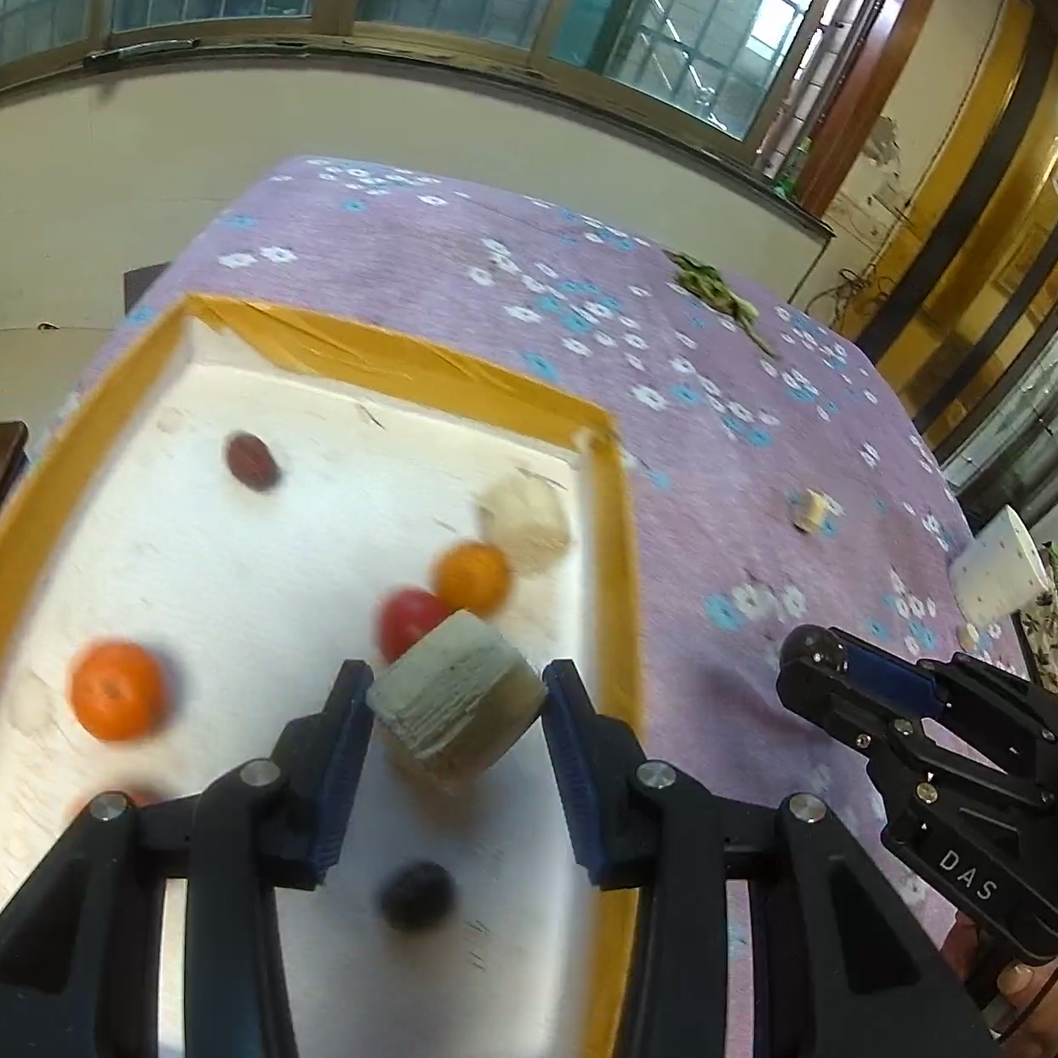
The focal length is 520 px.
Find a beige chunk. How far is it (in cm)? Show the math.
Pixel: (455, 702)
Edge pixels: (399, 755), (513, 647)
Size in pixels = √((513 − 399)² + (755 − 647)²) = 157 px
Physical size ≈ 3.2 cm
Distance from the camera = focal length × physical size ÷ size in pixels = 520 × 3.2 ÷ 157 = 10.6 cm
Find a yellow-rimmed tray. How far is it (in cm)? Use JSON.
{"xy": [129, 533], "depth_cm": 18.6}
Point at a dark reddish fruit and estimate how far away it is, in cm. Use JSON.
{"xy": [252, 464], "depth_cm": 20.7}
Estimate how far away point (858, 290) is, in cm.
109.6
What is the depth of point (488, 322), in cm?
34.0
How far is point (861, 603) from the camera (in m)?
0.29
